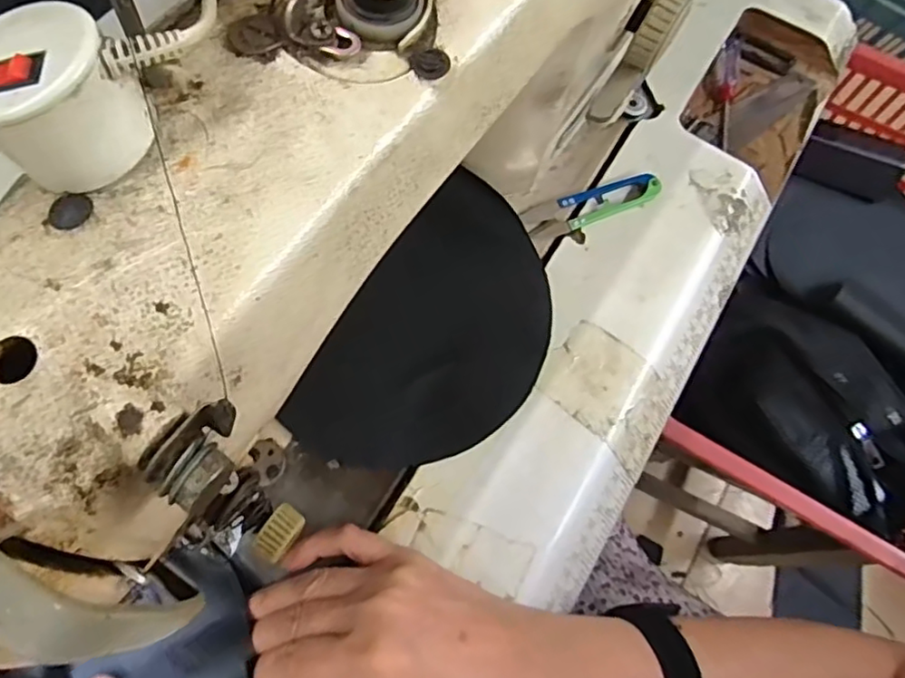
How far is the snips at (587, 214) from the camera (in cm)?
42.0
